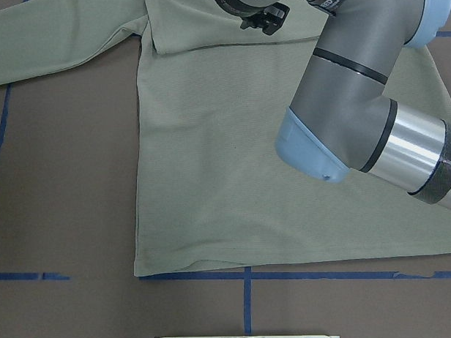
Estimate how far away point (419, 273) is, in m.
0.760
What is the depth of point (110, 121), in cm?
84.1
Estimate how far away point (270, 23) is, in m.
0.639
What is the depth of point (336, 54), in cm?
46.2
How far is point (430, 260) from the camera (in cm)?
76.7
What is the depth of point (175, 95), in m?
0.856
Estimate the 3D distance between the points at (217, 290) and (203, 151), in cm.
21.0
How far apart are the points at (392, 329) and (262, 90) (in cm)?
41.0
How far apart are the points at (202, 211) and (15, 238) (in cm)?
28.3
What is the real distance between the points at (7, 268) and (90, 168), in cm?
18.3
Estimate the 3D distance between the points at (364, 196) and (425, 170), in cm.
34.9
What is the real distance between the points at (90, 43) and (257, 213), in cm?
41.0
